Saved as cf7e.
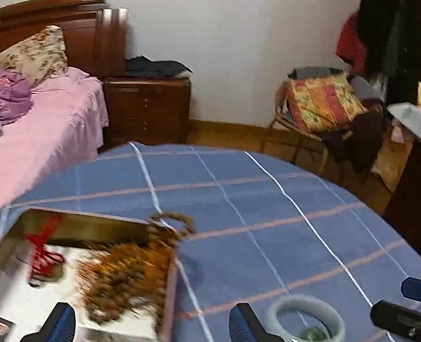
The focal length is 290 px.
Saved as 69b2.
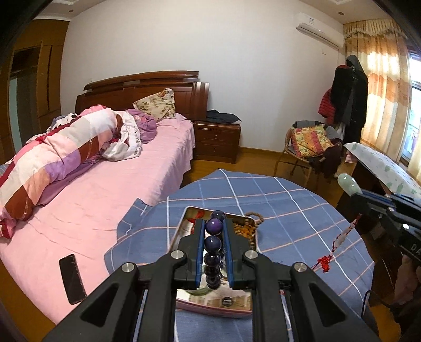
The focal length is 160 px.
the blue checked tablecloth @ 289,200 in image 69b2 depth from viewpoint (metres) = 0.45
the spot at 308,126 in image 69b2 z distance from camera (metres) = 1.47
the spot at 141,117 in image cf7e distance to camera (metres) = 1.71
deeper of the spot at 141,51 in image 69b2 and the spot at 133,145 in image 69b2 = spot at 141,51 in image 69b2
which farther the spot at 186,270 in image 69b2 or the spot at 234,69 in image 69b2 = spot at 234,69 in image 69b2
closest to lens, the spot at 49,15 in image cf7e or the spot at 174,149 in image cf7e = spot at 174,149 in image cf7e
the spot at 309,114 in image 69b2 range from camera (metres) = 1.94
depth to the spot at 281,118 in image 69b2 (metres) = 2.00
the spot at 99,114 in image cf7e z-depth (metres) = 1.40
